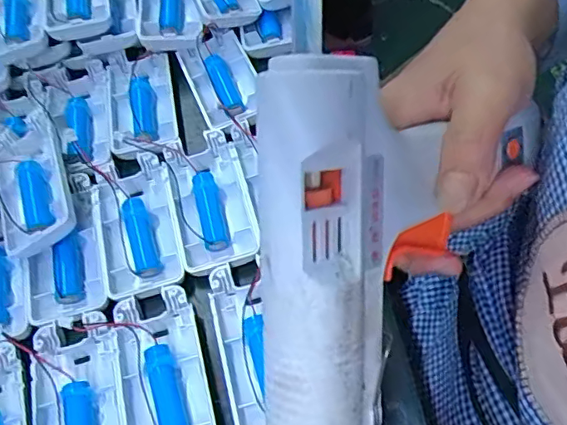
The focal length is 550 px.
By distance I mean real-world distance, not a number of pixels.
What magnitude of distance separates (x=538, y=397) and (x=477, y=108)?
13.6cm

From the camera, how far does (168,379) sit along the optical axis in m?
0.284

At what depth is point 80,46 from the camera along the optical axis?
0.389 metres

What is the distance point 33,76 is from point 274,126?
269 mm

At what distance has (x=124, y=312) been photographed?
0.997 feet

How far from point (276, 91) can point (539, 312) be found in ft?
0.516

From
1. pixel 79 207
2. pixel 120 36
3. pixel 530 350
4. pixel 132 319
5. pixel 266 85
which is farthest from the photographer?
pixel 120 36

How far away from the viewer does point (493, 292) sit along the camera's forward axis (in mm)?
311

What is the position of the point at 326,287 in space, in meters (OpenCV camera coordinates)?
(0.016, 0.027, 0.200)

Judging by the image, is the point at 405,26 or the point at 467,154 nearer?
the point at 467,154

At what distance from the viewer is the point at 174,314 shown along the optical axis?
30.6cm

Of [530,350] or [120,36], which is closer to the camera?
[530,350]

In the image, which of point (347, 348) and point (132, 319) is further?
point (132, 319)

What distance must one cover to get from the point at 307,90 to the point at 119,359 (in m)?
0.184

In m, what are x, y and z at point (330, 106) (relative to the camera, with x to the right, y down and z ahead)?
(0.016, -0.036, 0.188)

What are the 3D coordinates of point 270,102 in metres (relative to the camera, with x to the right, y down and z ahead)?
(-0.005, -0.039, 0.194)

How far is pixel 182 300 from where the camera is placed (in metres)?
0.304

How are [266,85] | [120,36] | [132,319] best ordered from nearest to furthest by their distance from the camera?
[266,85] < [132,319] < [120,36]

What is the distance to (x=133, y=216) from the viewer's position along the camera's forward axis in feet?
1.084

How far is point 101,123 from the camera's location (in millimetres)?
371

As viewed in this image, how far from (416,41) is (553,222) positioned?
130.6 cm

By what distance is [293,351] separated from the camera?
0.206m

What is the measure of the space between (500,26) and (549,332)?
140 mm
